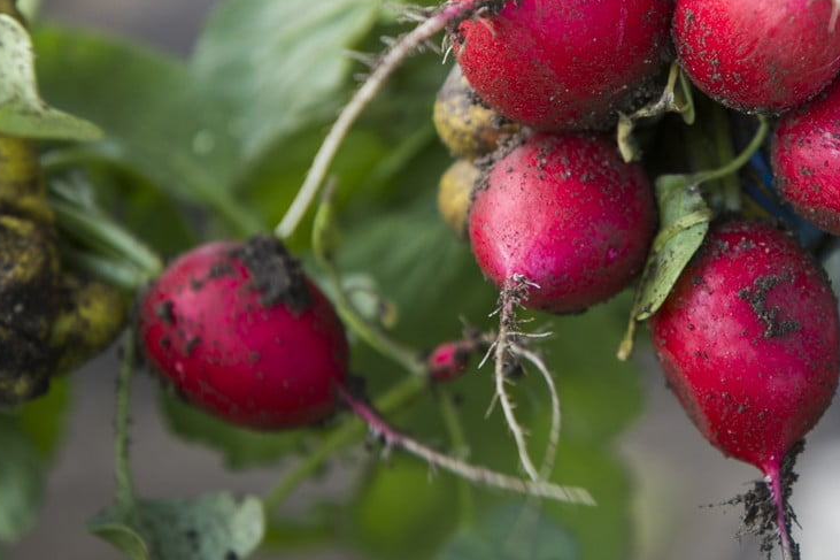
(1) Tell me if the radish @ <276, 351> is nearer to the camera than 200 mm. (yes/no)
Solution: No
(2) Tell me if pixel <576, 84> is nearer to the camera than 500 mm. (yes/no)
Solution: Yes
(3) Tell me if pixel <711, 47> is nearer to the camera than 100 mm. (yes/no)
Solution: No
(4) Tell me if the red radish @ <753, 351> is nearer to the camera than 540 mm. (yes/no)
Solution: Yes
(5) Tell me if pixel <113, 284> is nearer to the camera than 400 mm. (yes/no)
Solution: Yes
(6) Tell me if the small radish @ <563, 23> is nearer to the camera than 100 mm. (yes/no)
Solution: No
